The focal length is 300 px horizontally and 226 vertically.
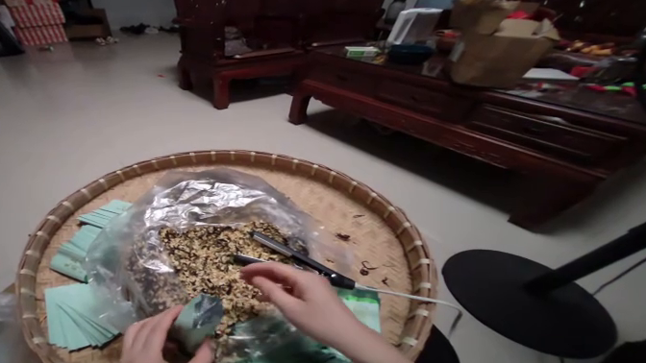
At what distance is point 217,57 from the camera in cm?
181.3

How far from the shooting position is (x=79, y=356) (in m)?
0.312

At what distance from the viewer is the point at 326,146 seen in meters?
1.939

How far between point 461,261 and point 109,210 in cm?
123.1

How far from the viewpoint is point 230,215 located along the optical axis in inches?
19.20

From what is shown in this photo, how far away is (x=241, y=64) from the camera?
1899 millimetres

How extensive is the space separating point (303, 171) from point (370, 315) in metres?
0.418

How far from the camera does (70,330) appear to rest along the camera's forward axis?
1.084ft

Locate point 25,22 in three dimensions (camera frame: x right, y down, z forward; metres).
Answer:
(-3.683, -2.791, 2.892)

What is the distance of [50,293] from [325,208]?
0.576m

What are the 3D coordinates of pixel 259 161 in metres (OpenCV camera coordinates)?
(-0.158, -0.071, 0.774)

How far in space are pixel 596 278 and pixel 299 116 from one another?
4.861 feet

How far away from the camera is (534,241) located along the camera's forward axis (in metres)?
1.524

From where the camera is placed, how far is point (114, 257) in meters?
0.328

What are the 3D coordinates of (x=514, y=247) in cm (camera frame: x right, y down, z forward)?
(66.0, 32.9, 143.6)

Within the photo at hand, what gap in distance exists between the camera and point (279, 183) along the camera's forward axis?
2.526 feet

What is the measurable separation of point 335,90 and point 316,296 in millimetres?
1571

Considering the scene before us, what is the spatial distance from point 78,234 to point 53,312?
17.8cm
